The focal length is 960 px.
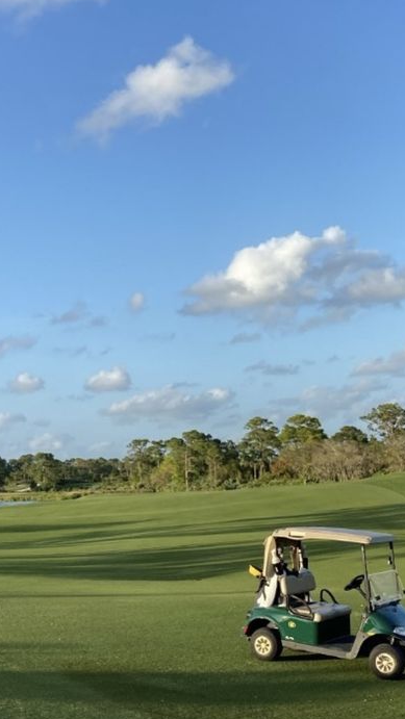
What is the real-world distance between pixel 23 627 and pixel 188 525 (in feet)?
104

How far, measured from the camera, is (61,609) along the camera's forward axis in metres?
18.3

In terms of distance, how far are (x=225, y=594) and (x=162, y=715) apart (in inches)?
455

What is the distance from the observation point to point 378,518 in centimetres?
4262

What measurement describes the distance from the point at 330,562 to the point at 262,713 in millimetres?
17355

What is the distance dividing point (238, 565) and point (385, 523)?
45.1 feet

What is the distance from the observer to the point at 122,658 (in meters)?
13.2

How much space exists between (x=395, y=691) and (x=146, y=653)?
143 inches

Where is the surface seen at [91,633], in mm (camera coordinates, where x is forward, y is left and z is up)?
(15211, 1793, -4446)

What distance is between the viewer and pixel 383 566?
2661 centimetres

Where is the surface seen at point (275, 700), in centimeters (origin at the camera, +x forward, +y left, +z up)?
(1094, -83, -395)

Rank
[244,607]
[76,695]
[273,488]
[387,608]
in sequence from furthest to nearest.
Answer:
[273,488] → [244,607] → [387,608] → [76,695]

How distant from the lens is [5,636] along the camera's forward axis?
1487cm

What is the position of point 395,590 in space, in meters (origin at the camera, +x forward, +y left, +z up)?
(12.95, -2.58, -3.14)

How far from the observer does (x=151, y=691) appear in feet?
36.4

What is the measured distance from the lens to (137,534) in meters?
44.3

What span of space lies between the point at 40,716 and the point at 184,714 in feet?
5.02

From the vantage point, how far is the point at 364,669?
13.0 meters

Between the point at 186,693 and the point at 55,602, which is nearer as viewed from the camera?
the point at 186,693

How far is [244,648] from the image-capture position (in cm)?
1414

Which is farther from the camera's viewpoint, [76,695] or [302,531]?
[302,531]

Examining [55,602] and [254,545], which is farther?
[254,545]

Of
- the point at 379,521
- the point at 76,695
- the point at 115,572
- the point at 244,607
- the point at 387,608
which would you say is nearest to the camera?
the point at 76,695
